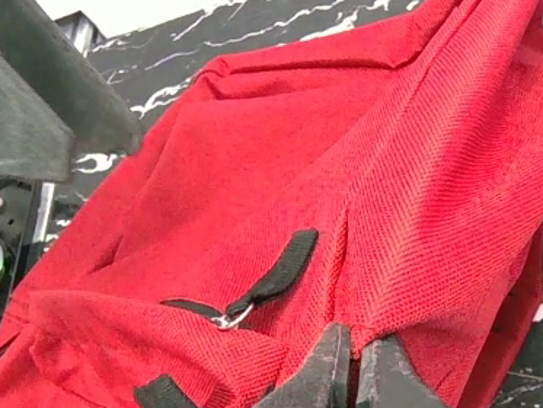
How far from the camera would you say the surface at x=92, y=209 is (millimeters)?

419 mm

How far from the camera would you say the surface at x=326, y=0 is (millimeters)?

561 mm

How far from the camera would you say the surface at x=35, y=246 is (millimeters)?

535 mm

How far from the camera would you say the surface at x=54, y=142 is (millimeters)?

162 mm

